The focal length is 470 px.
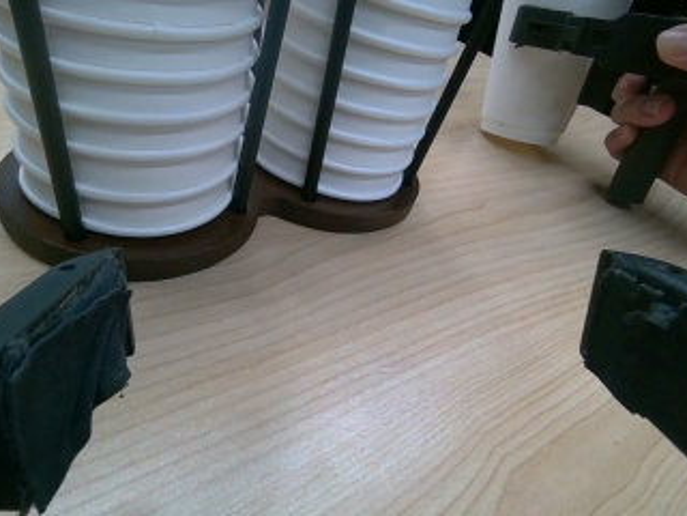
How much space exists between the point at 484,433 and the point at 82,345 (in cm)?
13.2

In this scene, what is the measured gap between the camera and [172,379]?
0.462ft

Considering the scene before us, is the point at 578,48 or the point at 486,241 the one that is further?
the point at 578,48

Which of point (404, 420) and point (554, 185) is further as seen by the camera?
point (554, 185)

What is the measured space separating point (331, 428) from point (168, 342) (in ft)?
0.20

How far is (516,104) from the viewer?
34.6 cm

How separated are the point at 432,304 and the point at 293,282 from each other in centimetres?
6.1

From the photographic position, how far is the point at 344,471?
0.439ft

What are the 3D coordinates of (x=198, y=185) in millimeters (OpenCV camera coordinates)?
(-53, -26, 166)

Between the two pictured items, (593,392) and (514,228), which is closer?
(593,392)

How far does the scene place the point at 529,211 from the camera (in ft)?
0.98

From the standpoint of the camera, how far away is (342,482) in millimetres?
131

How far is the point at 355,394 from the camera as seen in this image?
0.16m

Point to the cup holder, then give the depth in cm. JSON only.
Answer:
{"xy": [209, 231], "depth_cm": 18.2}

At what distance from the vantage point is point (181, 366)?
5.71 inches

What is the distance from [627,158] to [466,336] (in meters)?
0.21

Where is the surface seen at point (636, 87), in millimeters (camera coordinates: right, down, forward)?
(186, -109, 310)

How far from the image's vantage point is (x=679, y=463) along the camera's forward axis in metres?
0.17
